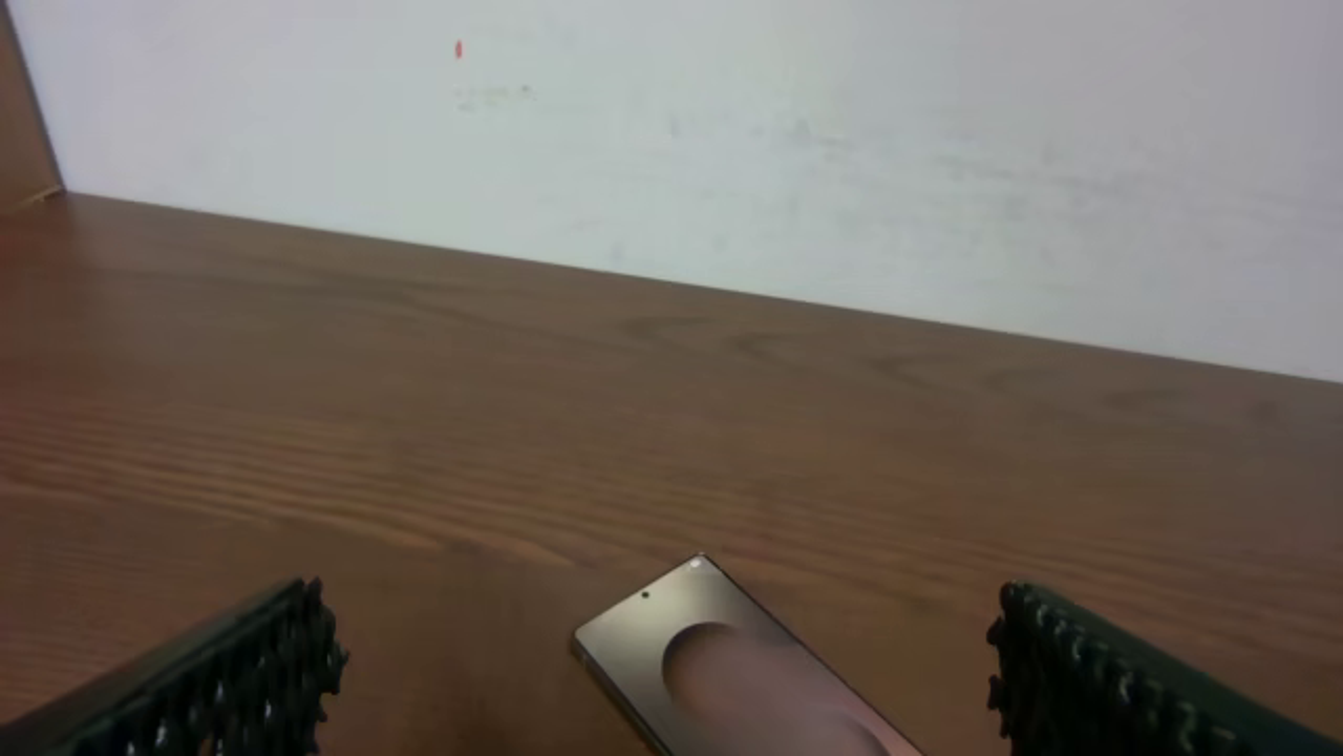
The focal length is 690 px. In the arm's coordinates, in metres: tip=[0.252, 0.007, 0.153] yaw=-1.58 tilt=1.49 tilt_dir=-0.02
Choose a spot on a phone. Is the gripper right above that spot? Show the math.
Phone: at (720, 685)
Spot straight below the gripper: below the image
Offset right in the image ≈ 0.042 m
Offset up in the image ≈ 0.103 m
Image right, in the arm's axes = (cos(yaw), sin(yaw)) = (cos(-1.58), sin(-1.58)) = (-0.009, -1.000)
Image up, in the arm's axes = (-sin(yaw), cos(yaw)) = (1.000, -0.009)
Move = offset right · image right + offset up · image up = 0.042 · (-0.009, -1.000) + 0.103 · (1.000, -0.009) = (0.103, -0.043) m
New position = tip + move = (0.252, 0.007) + (0.103, -0.043) = (0.355, -0.036) m
Distance to move = √(0.103² + (-0.043)²) = 0.112 m
Lined up (within 0.02 m)? 0.112 ≥ 0.02, so no
